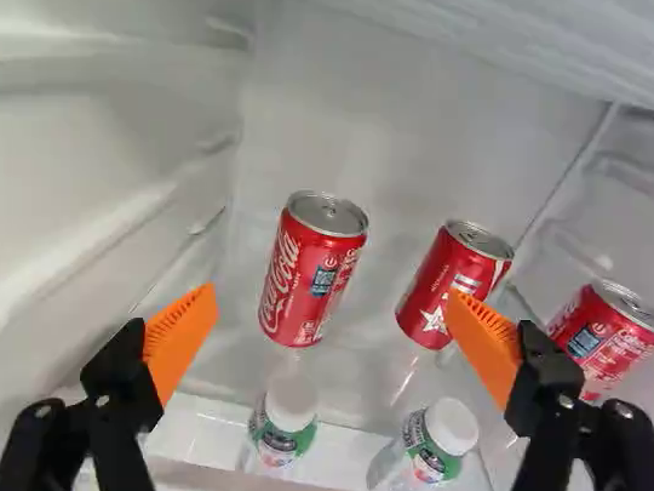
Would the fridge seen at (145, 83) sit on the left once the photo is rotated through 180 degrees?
No.
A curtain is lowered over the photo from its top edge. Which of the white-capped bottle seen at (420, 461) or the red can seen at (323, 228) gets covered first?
The red can.
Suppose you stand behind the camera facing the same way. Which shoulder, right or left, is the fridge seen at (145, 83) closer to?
Left.
